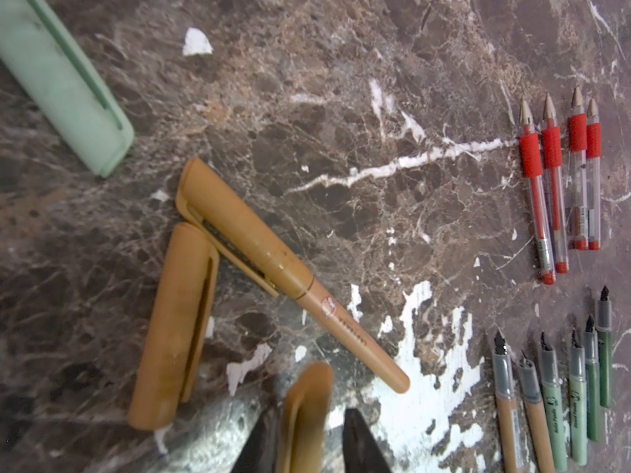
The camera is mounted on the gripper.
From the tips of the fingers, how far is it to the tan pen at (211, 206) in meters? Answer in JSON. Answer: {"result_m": 0.073}
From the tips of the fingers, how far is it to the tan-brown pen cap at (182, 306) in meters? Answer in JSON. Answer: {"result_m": 0.054}
